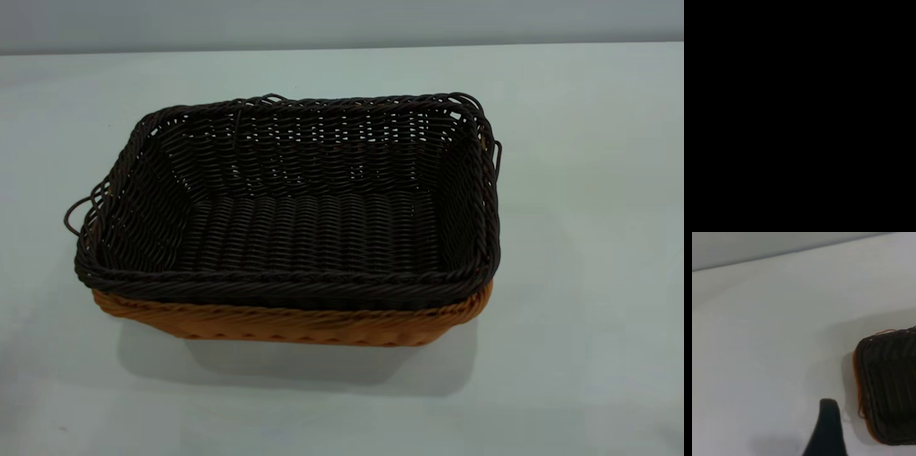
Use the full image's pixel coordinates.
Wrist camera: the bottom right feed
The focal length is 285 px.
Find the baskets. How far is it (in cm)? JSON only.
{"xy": [907, 381], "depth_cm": 58.1}
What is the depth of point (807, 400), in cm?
61.5
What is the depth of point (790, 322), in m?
0.676
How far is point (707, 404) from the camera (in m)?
0.620
